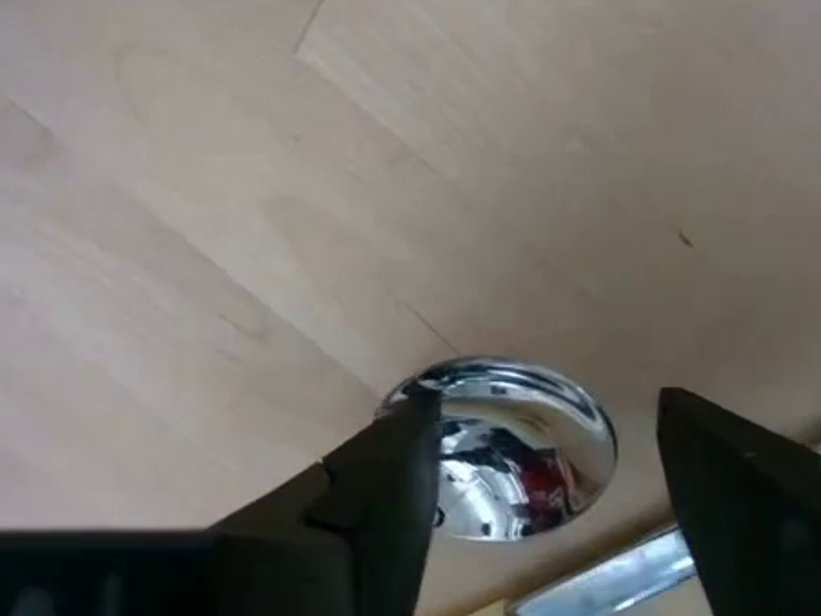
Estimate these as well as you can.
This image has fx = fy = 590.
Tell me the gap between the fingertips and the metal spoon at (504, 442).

1.2 cm.

